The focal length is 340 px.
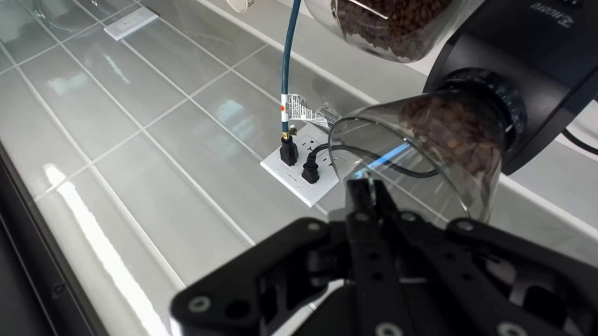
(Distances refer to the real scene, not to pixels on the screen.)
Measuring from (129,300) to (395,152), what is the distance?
39.1cm

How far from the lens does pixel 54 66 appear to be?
2.456 feet

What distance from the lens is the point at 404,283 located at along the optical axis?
0.097 meters

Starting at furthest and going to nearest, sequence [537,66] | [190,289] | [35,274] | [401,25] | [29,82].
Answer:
[29,82] → [35,274] → [401,25] → [537,66] → [190,289]

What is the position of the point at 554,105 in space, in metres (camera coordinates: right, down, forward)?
(0.175, -0.045, 0.239)

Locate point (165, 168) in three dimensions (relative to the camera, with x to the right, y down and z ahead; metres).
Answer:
(-0.223, -0.001, 0.559)

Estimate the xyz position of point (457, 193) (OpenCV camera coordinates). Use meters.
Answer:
(0.087, 0.014, 0.193)

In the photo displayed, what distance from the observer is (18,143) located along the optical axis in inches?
24.45

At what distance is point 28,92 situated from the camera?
27.66 inches

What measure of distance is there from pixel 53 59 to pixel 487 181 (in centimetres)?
90.1

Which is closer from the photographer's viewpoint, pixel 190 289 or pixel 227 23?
pixel 190 289

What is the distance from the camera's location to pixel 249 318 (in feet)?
0.284

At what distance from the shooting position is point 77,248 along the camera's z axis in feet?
1.607

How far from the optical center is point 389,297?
0.257 feet

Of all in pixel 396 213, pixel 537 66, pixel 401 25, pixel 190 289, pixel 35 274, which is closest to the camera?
pixel 190 289

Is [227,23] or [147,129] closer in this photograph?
[147,129]

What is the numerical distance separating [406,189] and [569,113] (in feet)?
0.405

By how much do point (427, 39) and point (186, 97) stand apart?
444 mm

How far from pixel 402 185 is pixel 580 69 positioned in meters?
0.139

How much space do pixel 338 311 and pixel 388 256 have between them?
0.022m

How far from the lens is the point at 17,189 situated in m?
0.530

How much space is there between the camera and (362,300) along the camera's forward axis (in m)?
0.077
